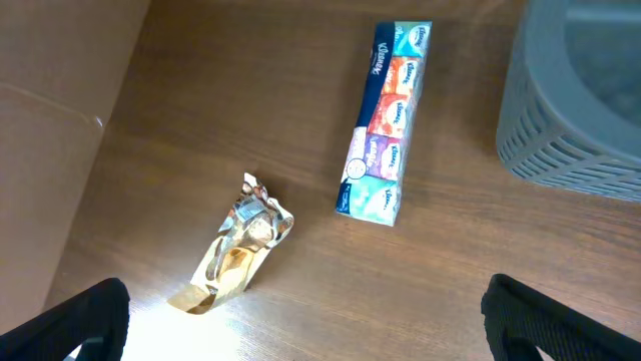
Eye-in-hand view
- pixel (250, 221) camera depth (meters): 0.444
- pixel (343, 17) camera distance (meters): 0.523
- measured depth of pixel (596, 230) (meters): 0.383
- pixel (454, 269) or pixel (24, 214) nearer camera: pixel (454, 269)
